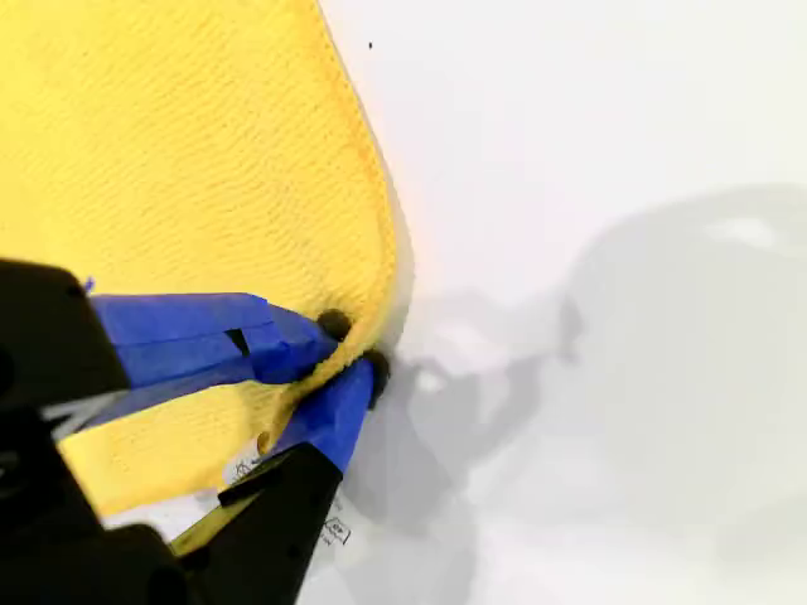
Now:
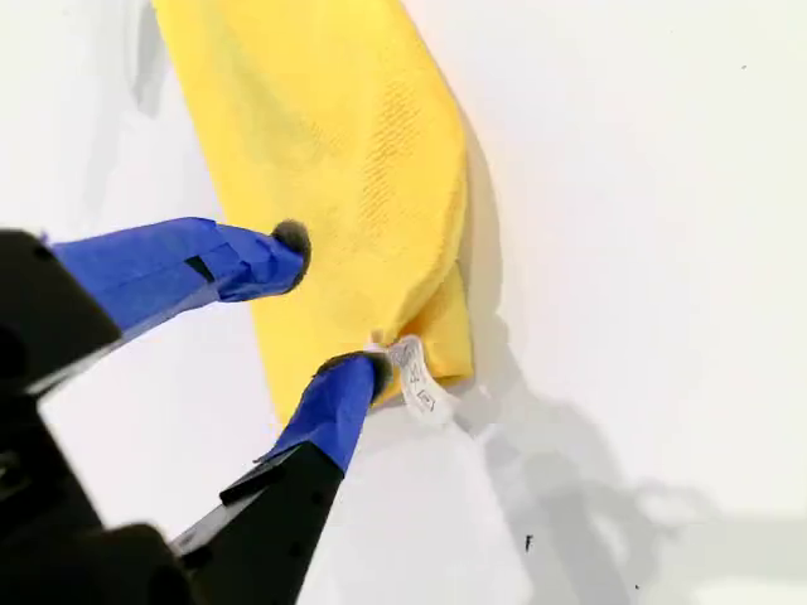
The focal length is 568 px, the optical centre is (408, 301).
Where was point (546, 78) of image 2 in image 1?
out of view
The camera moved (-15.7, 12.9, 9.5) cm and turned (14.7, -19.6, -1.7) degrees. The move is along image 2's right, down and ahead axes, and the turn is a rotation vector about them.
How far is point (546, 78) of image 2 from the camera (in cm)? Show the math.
Match in image 1: out of view, so can't triangulate
Depth ≈ 16.9 cm
